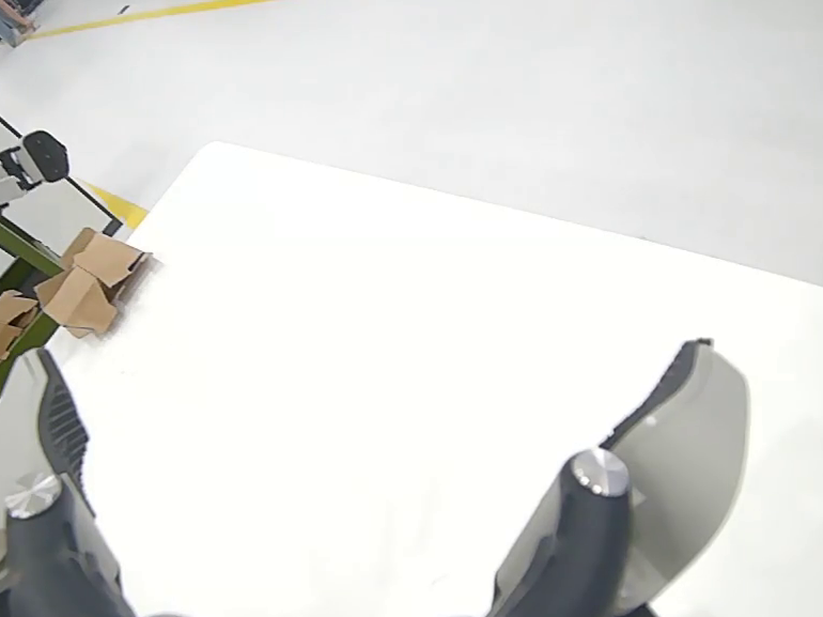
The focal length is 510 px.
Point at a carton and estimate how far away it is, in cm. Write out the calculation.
Location: (78, 298)
Edges: (59, 324), (120, 241)
Span in pixels = √((120 - 59)² + (324 - 241)²) = 103 px
Actual span ≈ 13.7 cm
Depth = focal length · actual span / span in pixels = 510 · 13.7 / 103 = 67.8 cm
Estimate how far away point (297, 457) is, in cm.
44.8
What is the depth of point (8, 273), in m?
1.127
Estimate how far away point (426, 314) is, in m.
0.457
